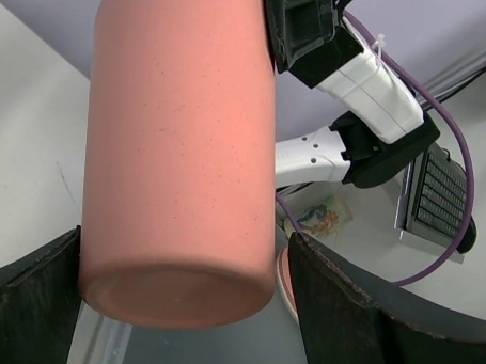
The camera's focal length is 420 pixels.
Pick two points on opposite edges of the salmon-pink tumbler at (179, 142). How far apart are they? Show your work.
Real span ~ 6.4 cm
Edges: (88, 142), (273, 142)
Apparent span = 273 - 88 = 185 px
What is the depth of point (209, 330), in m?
0.635
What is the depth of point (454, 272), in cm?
108.7
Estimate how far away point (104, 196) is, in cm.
12.6
